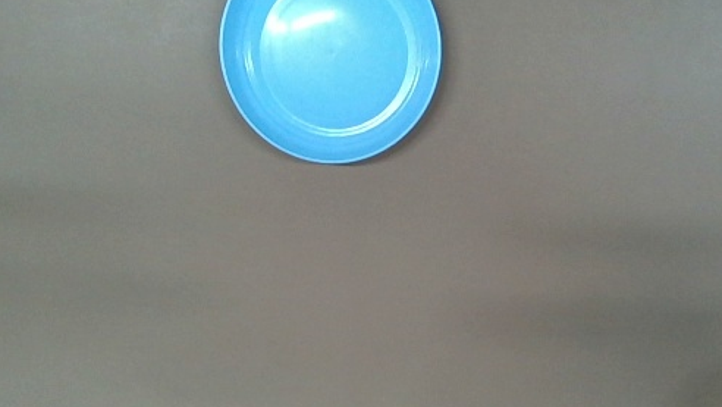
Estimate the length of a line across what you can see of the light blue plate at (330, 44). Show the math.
Real size ≈ 20.0 cm
Edges: (219, 47), (442, 47)
Size in the image = 442 - 219 = 223 px
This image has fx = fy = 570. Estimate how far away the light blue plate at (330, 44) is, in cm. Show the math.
Distance = focal length * real size / size in the image = 570 * 20.0 / 223 = 51.1 cm
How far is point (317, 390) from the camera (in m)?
0.610
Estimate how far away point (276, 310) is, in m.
0.590
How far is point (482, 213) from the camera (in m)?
0.557
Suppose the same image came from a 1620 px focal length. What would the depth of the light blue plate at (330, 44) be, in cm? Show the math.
Distance = focal length * real size / size in the image = 1620 * 20.0 / 223 = 145.3 cm
